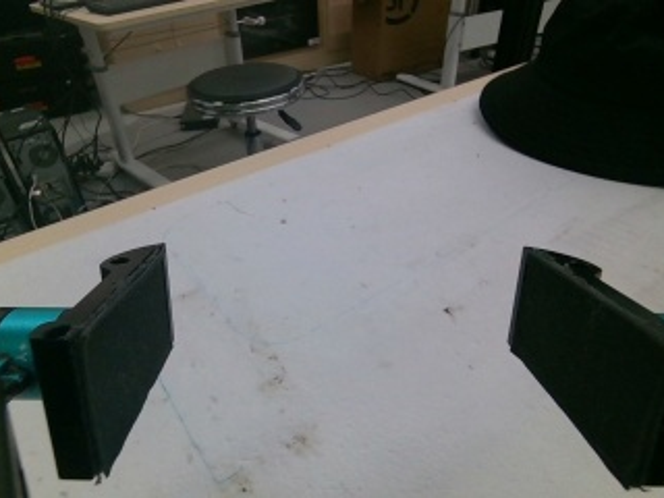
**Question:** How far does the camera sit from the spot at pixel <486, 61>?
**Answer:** 267.2 centimetres

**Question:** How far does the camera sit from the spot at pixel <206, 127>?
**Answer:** 227.3 centimetres

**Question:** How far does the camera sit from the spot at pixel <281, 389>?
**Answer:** 23.9 centimetres

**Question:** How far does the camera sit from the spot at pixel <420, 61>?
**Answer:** 279.9 centimetres

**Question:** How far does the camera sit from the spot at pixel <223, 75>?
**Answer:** 123.1 centimetres

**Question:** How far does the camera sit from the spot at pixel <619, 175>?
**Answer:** 41.3 centimetres

